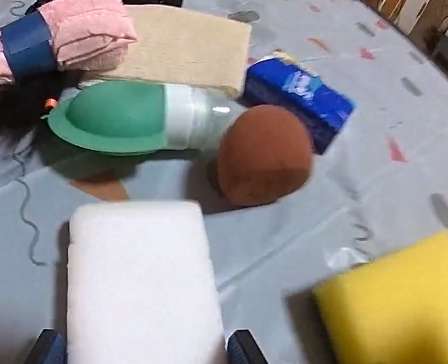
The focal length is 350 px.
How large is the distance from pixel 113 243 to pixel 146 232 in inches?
0.55

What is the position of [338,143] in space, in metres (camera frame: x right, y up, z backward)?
(0.082, 0.029, -0.235)

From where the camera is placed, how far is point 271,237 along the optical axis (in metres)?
0.17

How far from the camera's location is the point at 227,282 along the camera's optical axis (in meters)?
0.15

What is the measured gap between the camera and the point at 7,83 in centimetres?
16.3

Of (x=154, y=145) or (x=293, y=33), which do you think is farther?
(x=293, y=33)

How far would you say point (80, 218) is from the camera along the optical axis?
0.13 m

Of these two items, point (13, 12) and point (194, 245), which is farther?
point (13, 12)

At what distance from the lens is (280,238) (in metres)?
0.17

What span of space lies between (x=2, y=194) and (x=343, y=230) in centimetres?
18.4

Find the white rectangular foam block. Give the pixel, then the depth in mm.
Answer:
(145, 324), 110 mm

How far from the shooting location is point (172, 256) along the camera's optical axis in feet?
0.42

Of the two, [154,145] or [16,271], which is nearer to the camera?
[16,271]

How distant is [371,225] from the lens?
0.651 feet

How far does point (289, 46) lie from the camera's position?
0.29 m

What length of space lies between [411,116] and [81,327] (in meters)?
0.34

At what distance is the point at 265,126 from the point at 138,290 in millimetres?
93

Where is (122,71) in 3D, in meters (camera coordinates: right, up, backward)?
(-0.061, 0.072, -0.205)
